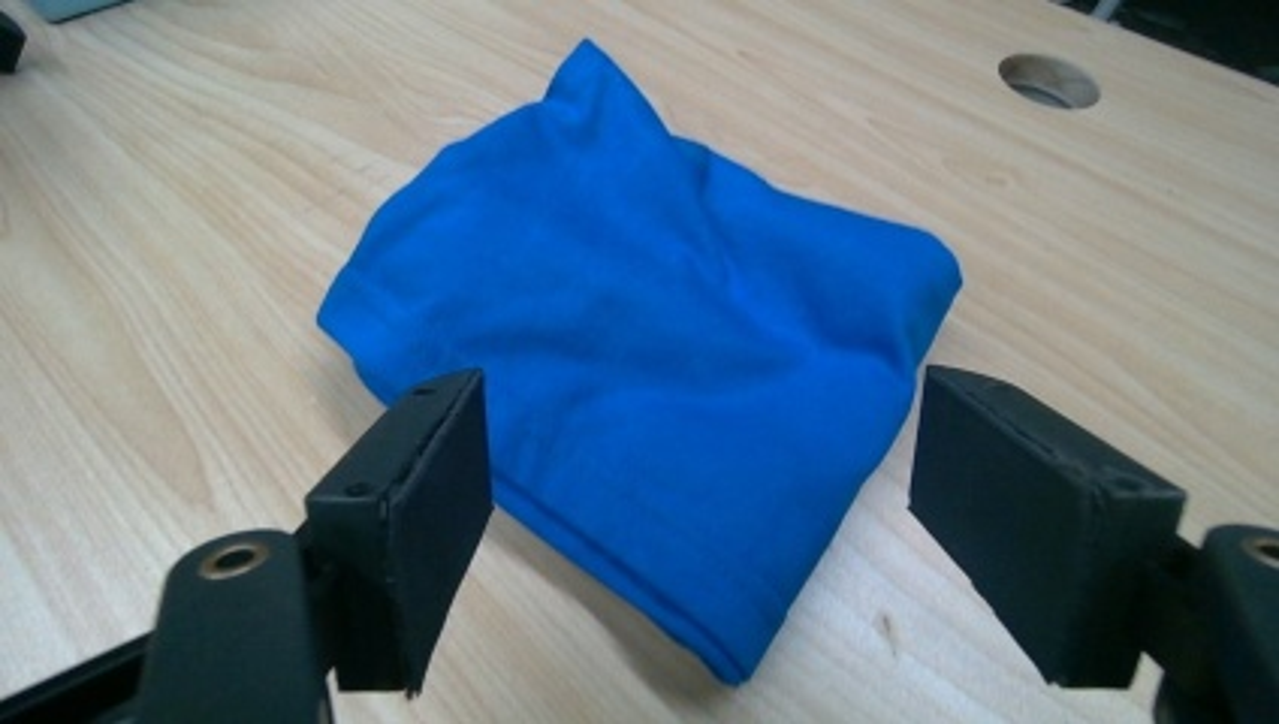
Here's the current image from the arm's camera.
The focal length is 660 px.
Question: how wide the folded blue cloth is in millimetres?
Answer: Around 156 mm, I'd say.

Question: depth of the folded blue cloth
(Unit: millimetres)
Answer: The folded blue cloth sits about 189 mm away.

